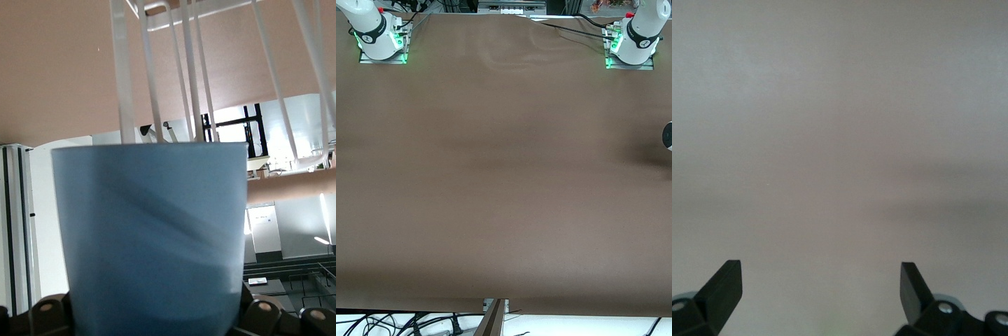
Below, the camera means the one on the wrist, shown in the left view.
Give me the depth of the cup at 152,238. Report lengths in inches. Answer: 4.1 inches
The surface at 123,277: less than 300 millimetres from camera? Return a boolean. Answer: True
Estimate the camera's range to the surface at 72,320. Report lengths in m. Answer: 0.118 metres
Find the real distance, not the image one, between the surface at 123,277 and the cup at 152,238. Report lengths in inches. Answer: 0.8 inches
